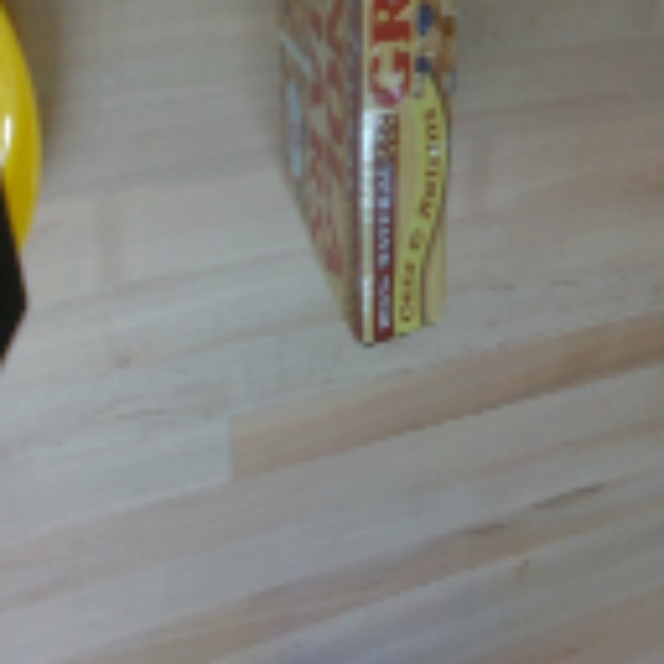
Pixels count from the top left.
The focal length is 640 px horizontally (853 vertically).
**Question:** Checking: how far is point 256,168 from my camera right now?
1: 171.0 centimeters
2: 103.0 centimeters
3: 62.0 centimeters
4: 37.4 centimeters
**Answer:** 4

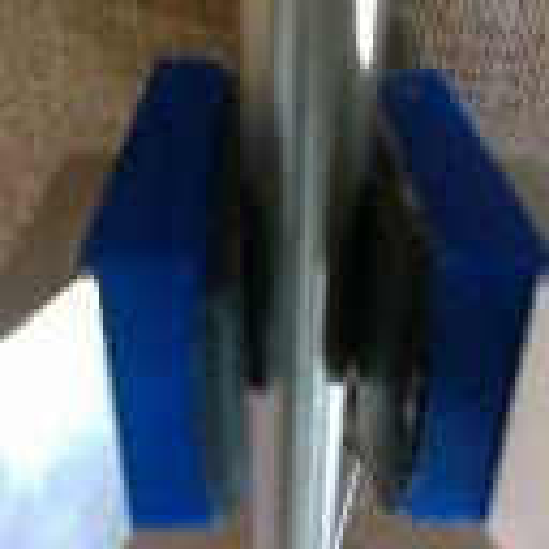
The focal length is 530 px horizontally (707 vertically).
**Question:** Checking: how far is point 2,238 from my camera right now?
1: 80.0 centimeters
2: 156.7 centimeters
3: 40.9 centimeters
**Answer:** 3

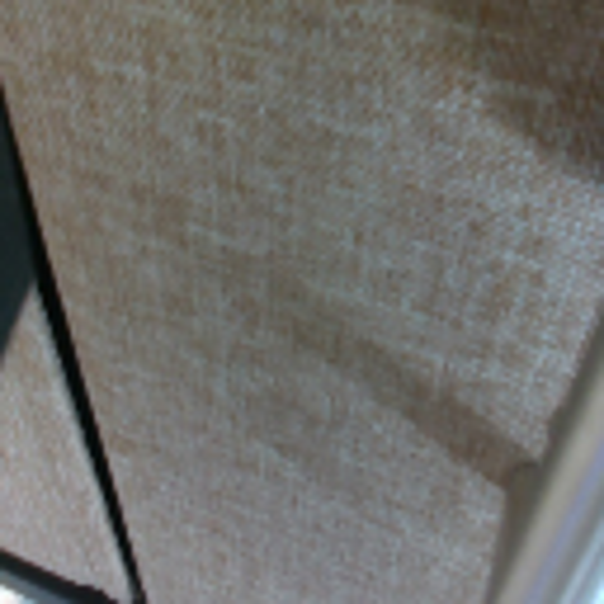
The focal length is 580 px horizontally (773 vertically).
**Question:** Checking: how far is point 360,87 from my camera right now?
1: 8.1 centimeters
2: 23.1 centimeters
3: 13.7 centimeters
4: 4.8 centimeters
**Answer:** 1

